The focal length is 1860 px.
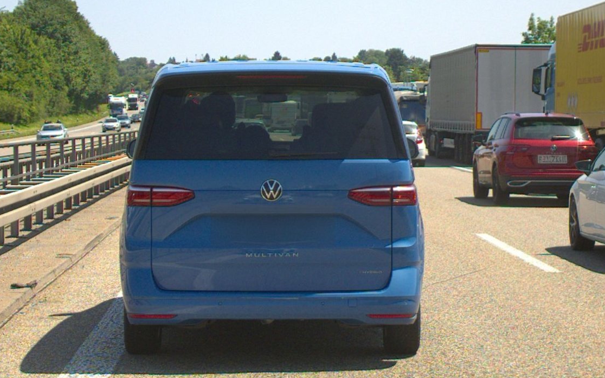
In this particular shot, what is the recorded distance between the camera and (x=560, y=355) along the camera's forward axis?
39.1 ft

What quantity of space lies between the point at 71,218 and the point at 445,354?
13.9 metres

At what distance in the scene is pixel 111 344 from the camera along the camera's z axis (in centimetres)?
1250

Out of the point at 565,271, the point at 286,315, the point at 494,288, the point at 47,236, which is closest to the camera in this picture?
the point at 286,315

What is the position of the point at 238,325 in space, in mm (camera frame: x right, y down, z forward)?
(-373, 783, 10765)

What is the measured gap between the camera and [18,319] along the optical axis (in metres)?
13.7

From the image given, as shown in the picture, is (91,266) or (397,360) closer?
(397,360)

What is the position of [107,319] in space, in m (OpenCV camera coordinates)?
(-1.45, 0.97, 13.85)

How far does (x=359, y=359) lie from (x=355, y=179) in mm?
1380

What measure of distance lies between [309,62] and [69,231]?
11.8 m

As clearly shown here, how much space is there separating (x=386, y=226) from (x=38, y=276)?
239 inches

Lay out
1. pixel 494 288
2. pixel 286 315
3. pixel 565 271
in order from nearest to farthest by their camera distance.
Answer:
1. pixel 286 315
2. pixel 494 288
3. pixel 565 271

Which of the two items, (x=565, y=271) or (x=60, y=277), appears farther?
(x=565, y=271)

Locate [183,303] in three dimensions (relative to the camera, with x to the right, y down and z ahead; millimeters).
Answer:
(-694, 662, 10836)

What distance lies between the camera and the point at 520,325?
13618 mm

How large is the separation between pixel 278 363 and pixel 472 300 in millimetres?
4482

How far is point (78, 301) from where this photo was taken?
15.0 metres

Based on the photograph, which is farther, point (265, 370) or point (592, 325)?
point (592, 325)

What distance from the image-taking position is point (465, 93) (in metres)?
67.2

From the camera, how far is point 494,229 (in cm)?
2486

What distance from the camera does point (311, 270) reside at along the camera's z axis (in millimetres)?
10871

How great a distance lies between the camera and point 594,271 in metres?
18.4

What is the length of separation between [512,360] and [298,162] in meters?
1.96
